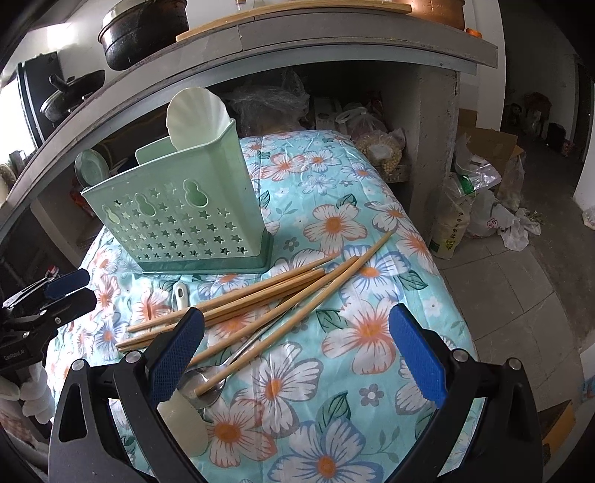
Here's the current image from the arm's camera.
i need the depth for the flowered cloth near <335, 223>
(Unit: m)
0.252 m.

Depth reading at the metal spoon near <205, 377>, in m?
0.165 m.

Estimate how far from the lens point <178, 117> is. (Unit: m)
0.167 m.

